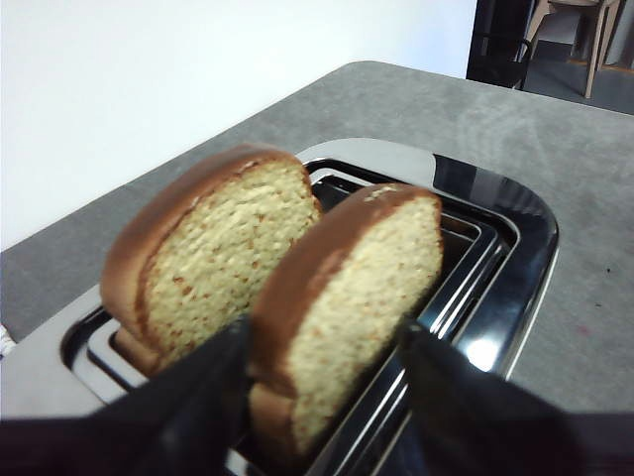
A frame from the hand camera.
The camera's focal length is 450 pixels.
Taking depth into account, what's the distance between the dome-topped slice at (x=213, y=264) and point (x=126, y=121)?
About 18.7 inches

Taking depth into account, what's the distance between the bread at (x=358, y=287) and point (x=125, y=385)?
About 3.5 inches

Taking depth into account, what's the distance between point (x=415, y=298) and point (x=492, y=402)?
About 3.8 inches

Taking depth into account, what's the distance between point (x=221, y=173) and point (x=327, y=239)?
About 2.4 inches

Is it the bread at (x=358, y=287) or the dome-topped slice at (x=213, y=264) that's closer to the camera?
The bread

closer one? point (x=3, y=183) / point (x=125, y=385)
Point (x=125, y=385)

